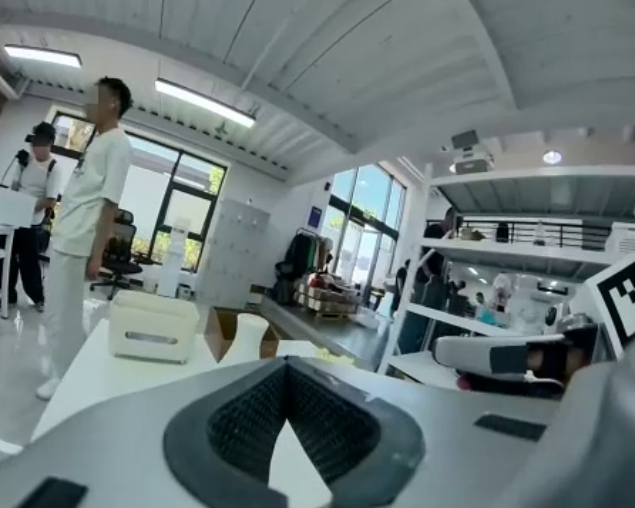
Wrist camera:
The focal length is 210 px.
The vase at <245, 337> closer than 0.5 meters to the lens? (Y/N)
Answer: Y
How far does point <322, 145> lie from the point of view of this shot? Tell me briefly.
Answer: Its depth is about 3.08 meters.
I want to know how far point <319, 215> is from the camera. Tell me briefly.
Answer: The camera is 4.88 meters from point <319, 215>.
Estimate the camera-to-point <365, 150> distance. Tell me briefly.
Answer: About 2.61 meters from the camera.
